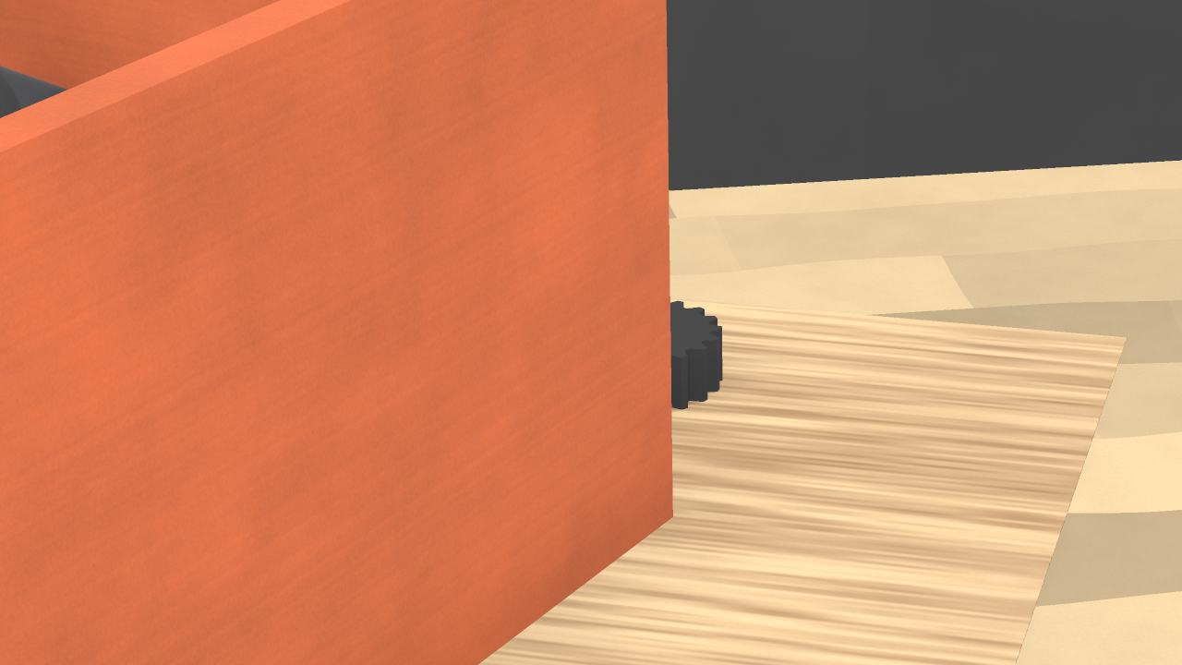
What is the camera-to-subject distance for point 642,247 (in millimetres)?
771

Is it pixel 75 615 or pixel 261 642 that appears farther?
pixel 261 642

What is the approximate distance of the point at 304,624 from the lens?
2.210ft

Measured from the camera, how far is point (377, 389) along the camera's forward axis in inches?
26.82

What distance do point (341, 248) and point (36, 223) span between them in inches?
3.86

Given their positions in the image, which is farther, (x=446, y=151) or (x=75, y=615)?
(x=446, y=151)

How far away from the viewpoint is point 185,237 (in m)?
0.613

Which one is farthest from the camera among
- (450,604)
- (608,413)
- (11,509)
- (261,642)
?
(608,413)

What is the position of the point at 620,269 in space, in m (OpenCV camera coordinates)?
(0.007, -0.015, 0.763)

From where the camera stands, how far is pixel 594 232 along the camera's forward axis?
74.9 cm

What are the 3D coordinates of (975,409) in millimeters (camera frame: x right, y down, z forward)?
(105, 21, 869)

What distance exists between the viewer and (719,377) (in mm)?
891

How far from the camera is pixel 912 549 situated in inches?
31.13

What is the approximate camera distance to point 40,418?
0.586 meters

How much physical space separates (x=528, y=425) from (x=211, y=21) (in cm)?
15.4

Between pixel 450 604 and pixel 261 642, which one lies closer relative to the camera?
pixel 261 642

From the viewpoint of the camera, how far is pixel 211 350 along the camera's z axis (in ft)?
2.059

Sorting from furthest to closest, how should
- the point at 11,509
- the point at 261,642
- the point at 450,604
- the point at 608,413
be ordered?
the point at 608,413
the point at 450,604
the point at 261,642
the point at 11,509

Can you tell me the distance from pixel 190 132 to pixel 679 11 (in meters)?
0.741

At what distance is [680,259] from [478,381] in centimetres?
27.1

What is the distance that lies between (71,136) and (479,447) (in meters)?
0.171

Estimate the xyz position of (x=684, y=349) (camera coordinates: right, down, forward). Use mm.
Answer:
(26, 5, 872)

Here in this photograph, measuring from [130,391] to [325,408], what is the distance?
0.219ft
